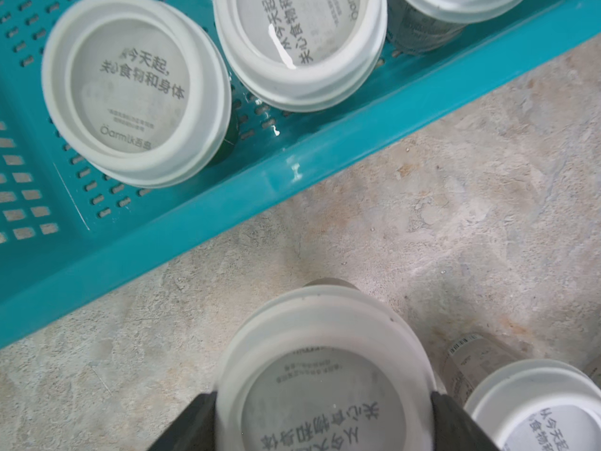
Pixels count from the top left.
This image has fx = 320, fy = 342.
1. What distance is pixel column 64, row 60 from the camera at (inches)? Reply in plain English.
That's 5.2 inches.
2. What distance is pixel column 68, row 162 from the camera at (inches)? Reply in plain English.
That's 8.5 inches.
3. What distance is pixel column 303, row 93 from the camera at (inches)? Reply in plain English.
That's 4.9 inches.
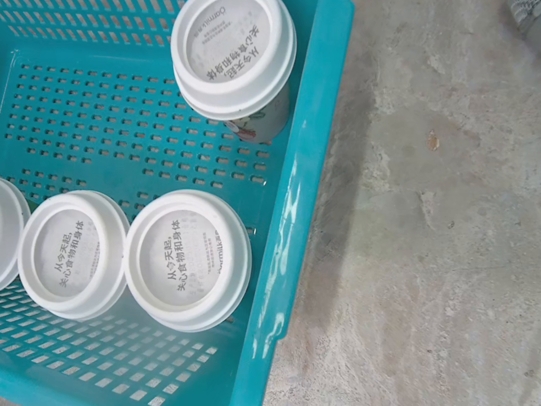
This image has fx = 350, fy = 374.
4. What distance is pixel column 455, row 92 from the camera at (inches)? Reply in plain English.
That's 10.0 inches.
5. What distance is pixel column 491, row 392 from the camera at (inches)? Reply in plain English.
That's 8.2 inches.
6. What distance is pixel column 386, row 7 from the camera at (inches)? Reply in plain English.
That's 10.9 inches.
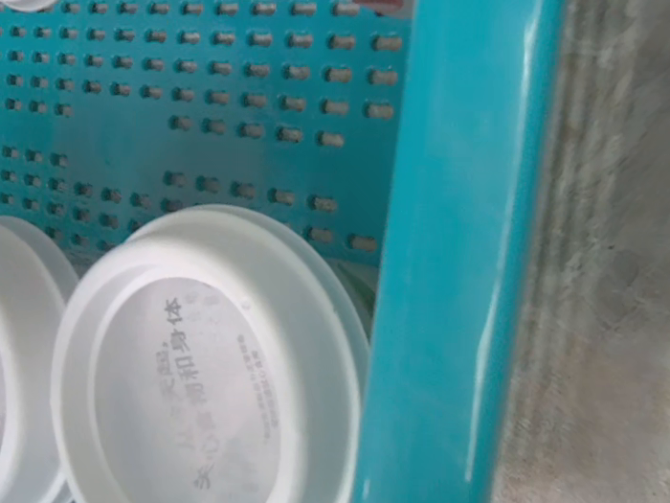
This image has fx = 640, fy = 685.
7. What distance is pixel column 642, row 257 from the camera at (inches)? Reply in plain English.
That's 6.1 inches.
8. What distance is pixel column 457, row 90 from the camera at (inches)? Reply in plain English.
That's 2.8 inches.
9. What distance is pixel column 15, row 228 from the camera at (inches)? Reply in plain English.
That's 6.7 inches.
